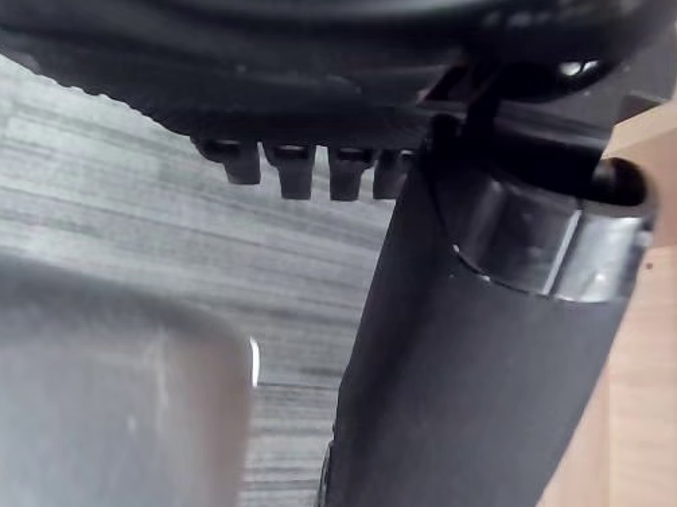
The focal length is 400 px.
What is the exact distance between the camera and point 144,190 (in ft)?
1.69

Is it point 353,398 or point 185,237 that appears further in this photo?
point 185,237

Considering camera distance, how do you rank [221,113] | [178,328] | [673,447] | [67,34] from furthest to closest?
[673,447] > [178,328] > [221,113] > [67,34]

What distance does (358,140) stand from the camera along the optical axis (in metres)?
0.08

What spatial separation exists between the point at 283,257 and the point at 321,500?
1.668ft

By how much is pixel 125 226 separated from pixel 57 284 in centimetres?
45.0

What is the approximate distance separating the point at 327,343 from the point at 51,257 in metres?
0.35

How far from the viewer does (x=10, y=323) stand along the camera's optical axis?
0.08 meters

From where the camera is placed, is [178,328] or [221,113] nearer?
[221,113]

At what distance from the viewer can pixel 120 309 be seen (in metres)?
0.11

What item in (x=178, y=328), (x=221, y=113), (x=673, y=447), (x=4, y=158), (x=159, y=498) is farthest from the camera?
(x=673, y=447)

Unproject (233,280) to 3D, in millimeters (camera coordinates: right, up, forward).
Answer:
(-141, -36, 543)

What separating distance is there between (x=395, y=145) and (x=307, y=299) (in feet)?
1.66

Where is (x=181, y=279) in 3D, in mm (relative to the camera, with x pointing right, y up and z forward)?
(-199, -33, 516)

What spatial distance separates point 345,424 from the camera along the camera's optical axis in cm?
6.2

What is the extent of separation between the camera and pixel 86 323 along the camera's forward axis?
3.79 inches

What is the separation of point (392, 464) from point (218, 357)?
0.279ft

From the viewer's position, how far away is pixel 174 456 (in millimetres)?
98

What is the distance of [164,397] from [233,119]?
0.244ft

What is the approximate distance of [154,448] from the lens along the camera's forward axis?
0.10 metres

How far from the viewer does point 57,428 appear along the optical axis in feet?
0.28

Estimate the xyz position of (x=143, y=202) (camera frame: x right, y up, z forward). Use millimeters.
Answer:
(-242, 63, 513)

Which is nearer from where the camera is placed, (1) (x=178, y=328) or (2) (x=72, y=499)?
(2) (x=72, y=499)
